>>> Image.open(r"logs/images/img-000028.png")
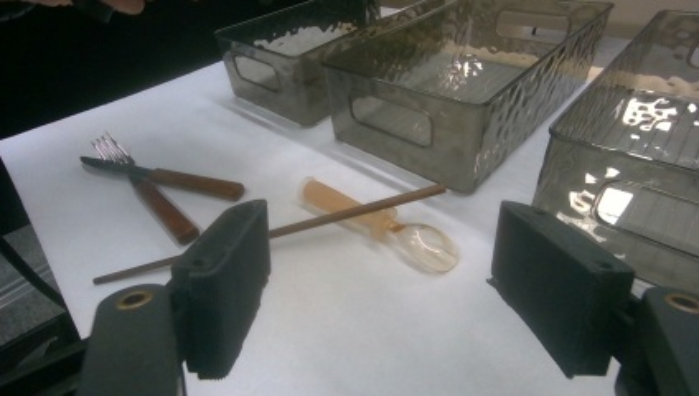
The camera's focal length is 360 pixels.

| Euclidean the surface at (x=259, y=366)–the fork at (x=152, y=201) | 0.180 m |
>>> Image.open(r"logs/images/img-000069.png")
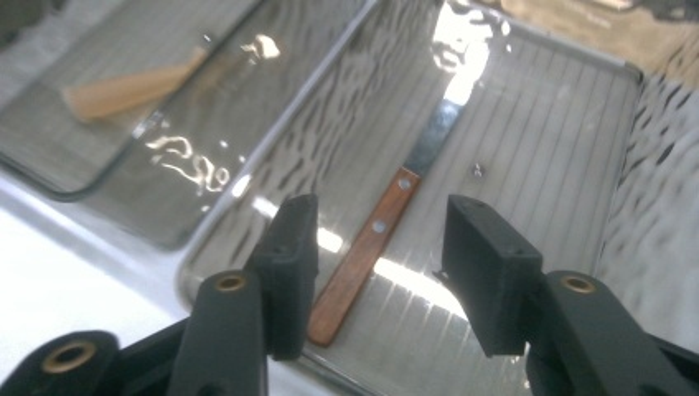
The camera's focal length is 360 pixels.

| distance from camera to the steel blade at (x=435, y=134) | 0.217 m |
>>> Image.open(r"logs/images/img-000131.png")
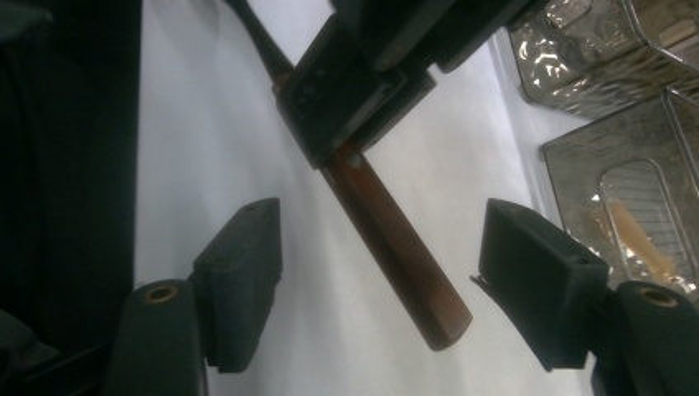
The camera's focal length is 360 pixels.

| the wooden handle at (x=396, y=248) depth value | 0.105 m |
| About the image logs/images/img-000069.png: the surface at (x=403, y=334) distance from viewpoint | 0.172 m |
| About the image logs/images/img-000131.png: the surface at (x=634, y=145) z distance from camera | 0.207 m |
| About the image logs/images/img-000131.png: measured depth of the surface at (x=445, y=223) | 0.188 m |
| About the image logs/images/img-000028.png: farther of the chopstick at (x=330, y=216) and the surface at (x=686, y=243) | the chopstick at (x=330, y=216) |
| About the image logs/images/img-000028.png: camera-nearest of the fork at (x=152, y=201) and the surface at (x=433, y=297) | the surface at (x=433, y=297) |
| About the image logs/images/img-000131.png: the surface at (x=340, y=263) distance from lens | 0.150 m |
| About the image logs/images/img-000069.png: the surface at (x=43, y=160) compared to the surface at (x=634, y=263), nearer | the surface at (x=634, y=263) |
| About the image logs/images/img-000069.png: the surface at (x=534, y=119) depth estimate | 0.223 m |
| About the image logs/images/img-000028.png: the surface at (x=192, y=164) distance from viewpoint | 0.349 m |
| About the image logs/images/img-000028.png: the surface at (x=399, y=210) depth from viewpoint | 0.271 m |
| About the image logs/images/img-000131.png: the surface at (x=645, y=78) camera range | 0.242 m |
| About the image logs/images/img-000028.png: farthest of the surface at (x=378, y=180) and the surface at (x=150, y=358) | the surface at (x=378, y=180) |
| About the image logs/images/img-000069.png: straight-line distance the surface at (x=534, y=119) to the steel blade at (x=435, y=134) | 0.065 m |
